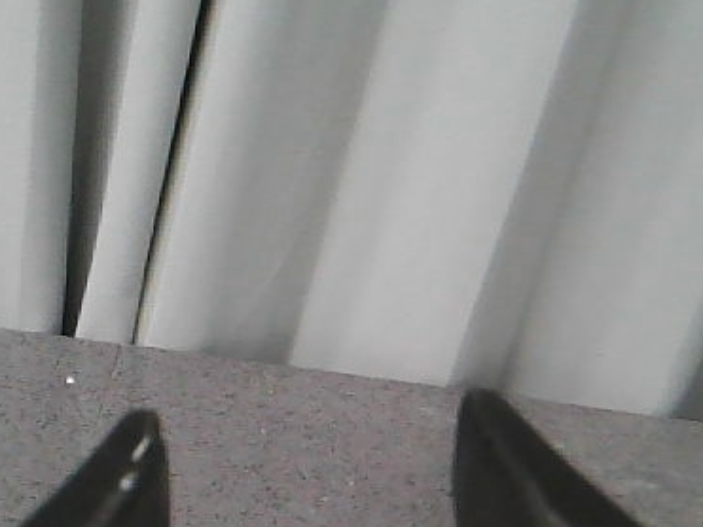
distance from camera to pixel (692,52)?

623 mm, roughly.

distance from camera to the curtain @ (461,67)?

607 mm, roughly.

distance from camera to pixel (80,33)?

573 mm, roughly.

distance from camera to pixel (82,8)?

570 mm, roughly.

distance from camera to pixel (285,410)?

637 mm, roughly.

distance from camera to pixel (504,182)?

629 mm, roughly.

